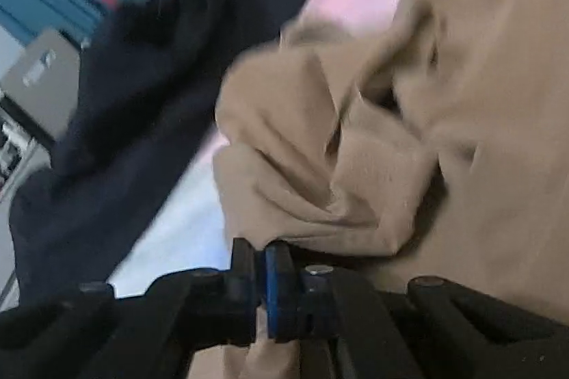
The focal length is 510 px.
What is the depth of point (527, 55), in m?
0.15
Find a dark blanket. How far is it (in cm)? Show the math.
Pixel: (154, 66)
Endpoints: (82, 55), (201, 141)
Span in pixels = sqrt((201 - 82)^2 + (141 - 55)^2) = 147 px
Actual span ≈ 13.4 cm
Distance = focal length * actual span / span in pixels = 510 * 13.4 / 147 = 46.5 cm
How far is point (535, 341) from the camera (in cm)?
6.5
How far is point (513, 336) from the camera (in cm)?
7.0
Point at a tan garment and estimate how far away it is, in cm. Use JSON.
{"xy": [550, 137], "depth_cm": 12.7}
